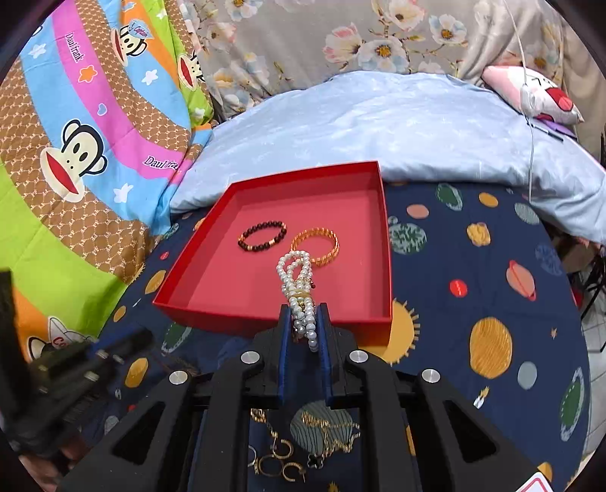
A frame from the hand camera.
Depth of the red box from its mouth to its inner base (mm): 48 millimetres
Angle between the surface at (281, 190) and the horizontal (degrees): 84 degrees
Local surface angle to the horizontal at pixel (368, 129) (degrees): 3 degrees
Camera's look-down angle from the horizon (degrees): 41 degrees
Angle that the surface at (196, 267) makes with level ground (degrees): 89 degrees
